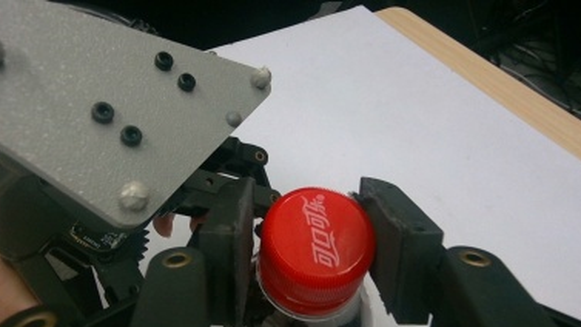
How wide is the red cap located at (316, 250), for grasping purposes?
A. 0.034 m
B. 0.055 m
A
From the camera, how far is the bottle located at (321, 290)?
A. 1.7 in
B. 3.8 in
B
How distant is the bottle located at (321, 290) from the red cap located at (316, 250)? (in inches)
0.5 in.
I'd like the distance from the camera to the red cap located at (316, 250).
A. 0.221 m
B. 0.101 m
B
